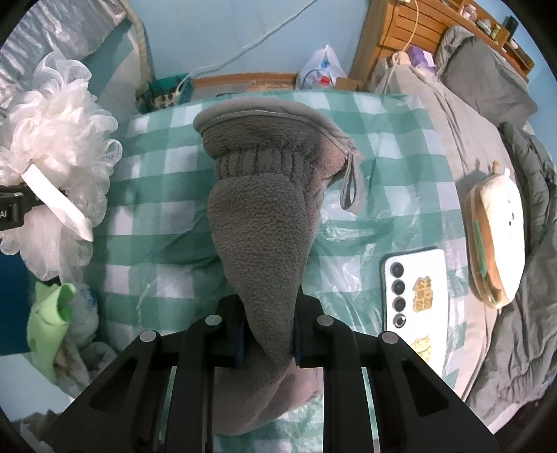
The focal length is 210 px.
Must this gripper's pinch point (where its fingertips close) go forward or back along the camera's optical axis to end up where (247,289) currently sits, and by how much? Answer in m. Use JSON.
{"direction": "back", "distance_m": 0.046}

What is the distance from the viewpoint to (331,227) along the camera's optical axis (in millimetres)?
168

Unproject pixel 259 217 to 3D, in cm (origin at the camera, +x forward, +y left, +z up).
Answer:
(8.7, 0.4, 0.3)

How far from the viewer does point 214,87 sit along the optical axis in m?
1.07

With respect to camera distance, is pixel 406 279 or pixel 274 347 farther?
pixel 406 279

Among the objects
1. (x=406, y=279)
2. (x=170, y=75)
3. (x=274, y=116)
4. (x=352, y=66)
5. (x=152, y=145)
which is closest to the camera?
(x=274, y=116)

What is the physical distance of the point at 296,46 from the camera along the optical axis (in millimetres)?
808

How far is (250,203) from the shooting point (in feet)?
0.29

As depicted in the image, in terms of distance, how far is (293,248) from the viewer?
0.286ft

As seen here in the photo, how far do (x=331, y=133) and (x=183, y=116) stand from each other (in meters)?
0.18

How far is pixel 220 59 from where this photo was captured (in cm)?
88.9

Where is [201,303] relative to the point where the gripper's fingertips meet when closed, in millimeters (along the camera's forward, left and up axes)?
(31, 56, -26)

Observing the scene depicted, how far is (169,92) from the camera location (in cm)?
97.1

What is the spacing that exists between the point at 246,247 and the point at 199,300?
10.2cm

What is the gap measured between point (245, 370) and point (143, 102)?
4.352ft

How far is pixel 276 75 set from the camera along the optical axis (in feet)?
3.32

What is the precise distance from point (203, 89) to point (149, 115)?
113.8cm

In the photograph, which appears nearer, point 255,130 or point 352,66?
point 255,130

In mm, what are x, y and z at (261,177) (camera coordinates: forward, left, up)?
(91, 4, 21)

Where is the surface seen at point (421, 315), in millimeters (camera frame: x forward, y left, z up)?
(141, -132, -78)

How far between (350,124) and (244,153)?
150 mm

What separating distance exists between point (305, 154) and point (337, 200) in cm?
8.6

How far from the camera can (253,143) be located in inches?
3.65

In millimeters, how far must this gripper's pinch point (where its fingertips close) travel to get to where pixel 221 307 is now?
46

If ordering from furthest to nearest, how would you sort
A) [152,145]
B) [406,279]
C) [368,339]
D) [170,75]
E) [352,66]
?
[170,75] > [352,66] > [152,145] > [406,279] > [368,339]

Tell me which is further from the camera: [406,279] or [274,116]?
[406,279]

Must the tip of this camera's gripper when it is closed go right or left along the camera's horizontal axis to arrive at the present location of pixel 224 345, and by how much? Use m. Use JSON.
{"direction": "left", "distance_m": 0.018}
